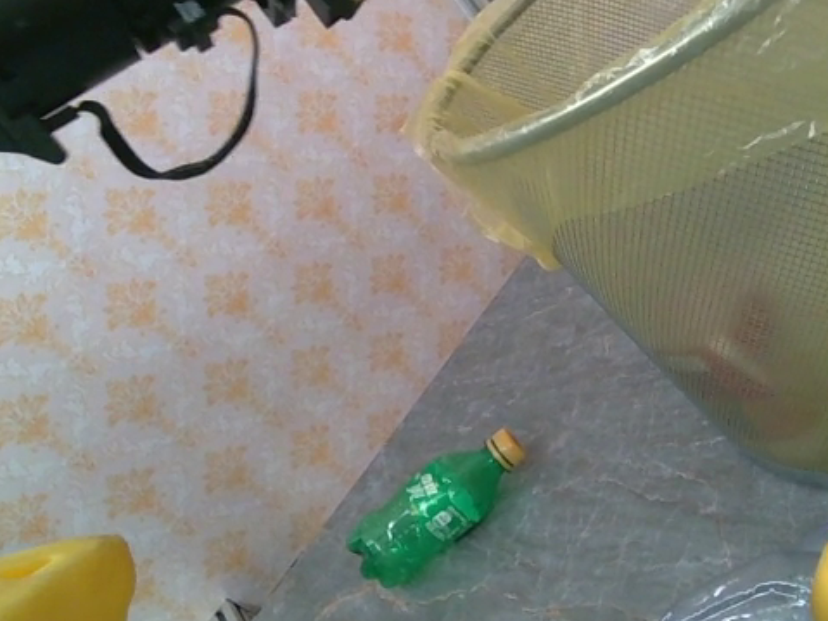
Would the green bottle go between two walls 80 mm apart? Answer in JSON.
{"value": true}
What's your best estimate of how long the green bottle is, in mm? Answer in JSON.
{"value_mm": 163}
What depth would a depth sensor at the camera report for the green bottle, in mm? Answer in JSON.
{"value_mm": 526}
